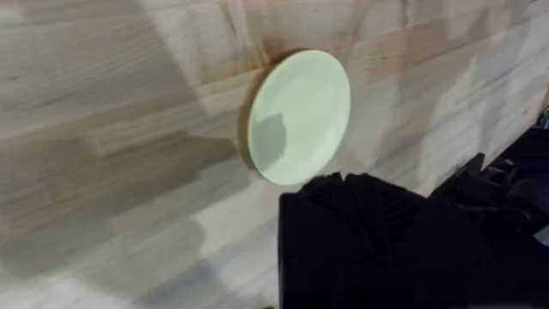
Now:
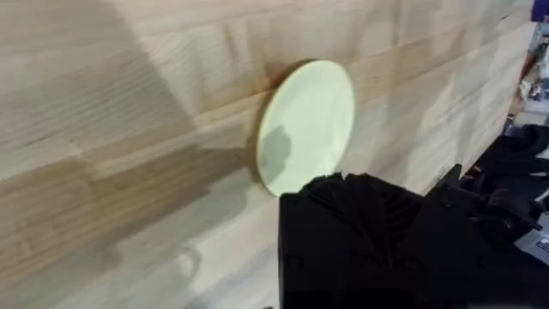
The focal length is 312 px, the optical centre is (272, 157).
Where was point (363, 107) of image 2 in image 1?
[370, 88]
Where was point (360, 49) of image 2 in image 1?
[365, 28]
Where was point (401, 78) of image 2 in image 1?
[412, 60]
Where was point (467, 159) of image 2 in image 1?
[493, 148]
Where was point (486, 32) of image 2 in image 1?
[514, 13]
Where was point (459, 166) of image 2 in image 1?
[482, 155]
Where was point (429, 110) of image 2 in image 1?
[446, 94]
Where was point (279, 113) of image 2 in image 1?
[279, 89]
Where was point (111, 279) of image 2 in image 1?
[122, 232]
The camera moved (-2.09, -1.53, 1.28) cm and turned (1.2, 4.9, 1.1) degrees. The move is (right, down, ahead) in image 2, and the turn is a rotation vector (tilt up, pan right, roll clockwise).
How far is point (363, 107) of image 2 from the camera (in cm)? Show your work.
In image 1: (370, 88)
Lens distortion: small
Without the rotation = (370, 88) rotated by (-1.2, -4.9, -1.1) degrees = (340, 95)
Shift in x = 340 - 363 = -23 px
Pixels from centre = 340 - 272 = 68 px
Depth = (focal length * move right - pixels from centre * move ahead) / shift = (312 * (-2.09) - 68 * 1.28) / (-23) = (-652.08 - 87.04) / (-23) = -739.12 / (-23) = 32.1 cm
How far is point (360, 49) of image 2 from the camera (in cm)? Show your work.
In image 1: (365, 28)
Lens distortion: small
Without the rotation = (365, 28) rotated by (-1.2, -4.9, -1.1) degrees = (334, 37)
Shift in x = 334 - 360 = -26 px
Pixels from centre = 334 - 272 = 62 px
Depth = (focal length * move right - pixels from centre * move ahead) / shift = (312 * (-2.09) - 62 * 1.28) / (-26) = (-652.08 - 79.36) / (-26) = -731.44 / (-26) = 28.1 cm
